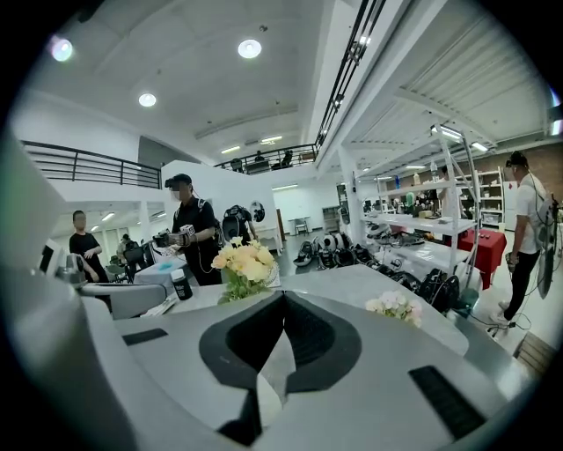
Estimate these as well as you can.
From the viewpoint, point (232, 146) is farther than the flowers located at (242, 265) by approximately 6.8 m.
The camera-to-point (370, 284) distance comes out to 0.5 m.
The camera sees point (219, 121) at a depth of 4.9 m.
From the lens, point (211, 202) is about 3.5 m away.
